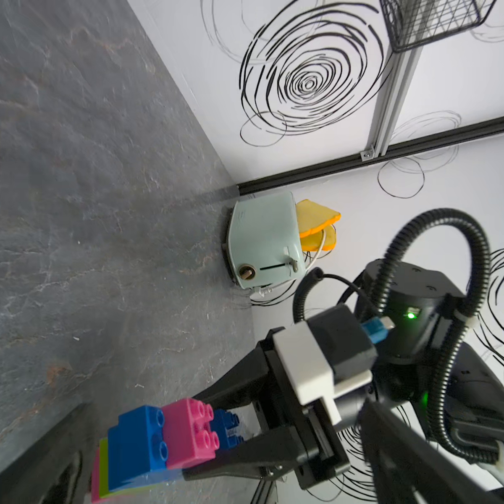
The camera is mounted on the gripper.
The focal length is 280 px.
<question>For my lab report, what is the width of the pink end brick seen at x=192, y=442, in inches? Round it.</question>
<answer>About 1 in.</answer>
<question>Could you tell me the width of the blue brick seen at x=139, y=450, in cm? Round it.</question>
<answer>About 3 cm.</answer>
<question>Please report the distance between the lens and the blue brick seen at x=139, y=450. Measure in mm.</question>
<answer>About 157 mm.</answer>
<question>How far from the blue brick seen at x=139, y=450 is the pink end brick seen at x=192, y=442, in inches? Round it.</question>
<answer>About 1 in.</answer>
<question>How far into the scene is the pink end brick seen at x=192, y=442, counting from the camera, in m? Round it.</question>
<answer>About 0.16 m.</answer>
